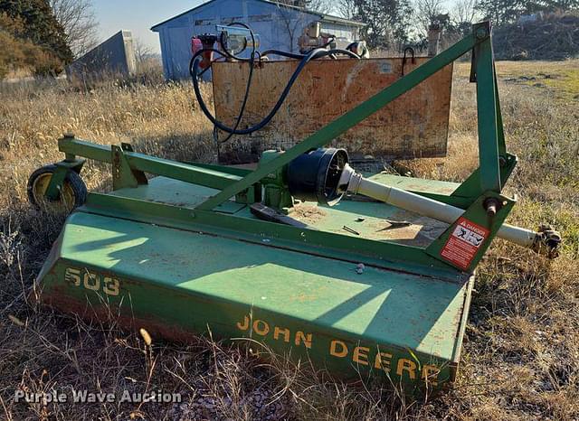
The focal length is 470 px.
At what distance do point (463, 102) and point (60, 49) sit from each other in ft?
67.1

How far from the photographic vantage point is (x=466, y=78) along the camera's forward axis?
1588 cm

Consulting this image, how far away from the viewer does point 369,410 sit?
5.28 feet

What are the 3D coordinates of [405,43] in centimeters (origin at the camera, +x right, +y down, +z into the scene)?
(629, -903, 2538)

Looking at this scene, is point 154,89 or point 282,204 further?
point 154,89

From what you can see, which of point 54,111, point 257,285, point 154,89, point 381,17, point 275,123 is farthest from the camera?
point 381,17

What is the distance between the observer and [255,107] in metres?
4.54

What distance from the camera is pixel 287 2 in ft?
47.7

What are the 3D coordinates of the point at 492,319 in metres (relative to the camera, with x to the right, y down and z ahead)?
(1.00, 0.54, 2.32)

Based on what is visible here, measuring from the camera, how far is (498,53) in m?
28.5

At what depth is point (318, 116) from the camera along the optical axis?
4.48 meters

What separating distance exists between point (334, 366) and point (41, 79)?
47.6ft

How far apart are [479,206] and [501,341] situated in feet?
2.32

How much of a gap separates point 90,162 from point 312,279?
151 inches

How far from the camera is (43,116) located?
690 cm

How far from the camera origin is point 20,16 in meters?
21.0

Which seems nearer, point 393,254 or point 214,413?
point 214,413

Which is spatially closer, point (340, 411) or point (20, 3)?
point (340, 411)

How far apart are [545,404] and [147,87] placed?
9724 millimetres

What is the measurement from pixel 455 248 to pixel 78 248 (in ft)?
5.82

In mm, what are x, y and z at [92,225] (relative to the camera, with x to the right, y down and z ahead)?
(-1093, 83, 2607)

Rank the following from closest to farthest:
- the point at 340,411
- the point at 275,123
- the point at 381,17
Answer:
1. the point at 340,411
2. the point at 275,123
3. the point at 381,17

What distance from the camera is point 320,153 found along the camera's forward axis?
224cm
